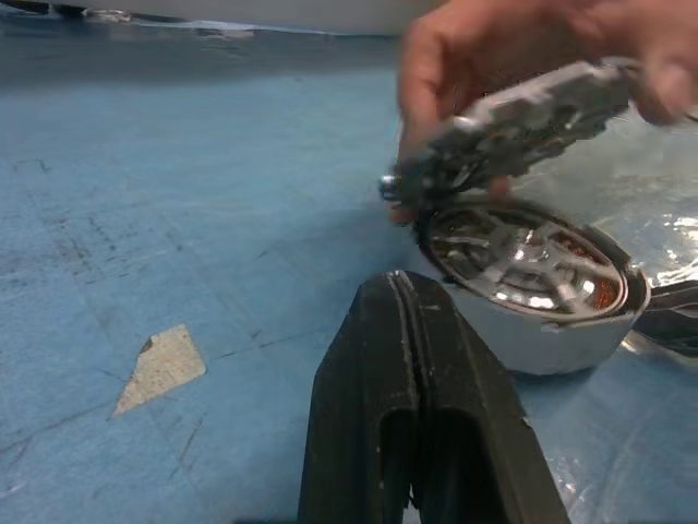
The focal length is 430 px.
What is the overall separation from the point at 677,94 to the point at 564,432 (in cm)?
11.4

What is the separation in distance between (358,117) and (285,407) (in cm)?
30.5

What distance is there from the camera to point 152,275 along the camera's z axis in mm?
176

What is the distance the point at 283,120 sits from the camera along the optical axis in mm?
348

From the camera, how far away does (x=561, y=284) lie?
0.159m

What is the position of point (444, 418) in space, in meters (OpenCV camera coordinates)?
(0.014, 0.022, 0.060)

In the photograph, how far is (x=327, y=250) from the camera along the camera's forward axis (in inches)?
8.26

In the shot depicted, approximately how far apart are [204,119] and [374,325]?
29.7cm

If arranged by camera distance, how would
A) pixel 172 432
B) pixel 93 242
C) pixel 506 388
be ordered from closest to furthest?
pixel 506 388
pixel 172 432
pixel 93 242

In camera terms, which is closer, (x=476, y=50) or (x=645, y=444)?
(x=645, y=444)

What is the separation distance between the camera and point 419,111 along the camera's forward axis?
15.9 centimetres

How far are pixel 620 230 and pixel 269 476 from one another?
10.75 inches

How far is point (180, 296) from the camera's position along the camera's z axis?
6.64 inches

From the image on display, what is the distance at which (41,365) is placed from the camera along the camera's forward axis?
0.135m

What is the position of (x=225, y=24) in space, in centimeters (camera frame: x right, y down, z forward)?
(-17.2, -33.9, 60.2)

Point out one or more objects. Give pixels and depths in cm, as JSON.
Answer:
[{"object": "lid", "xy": [513, 120], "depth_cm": 12.7}, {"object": "small pale scrap", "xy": [161, 366], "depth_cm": 14.2}]

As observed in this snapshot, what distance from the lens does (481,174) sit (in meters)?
0.161

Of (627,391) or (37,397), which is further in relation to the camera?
(627,391)
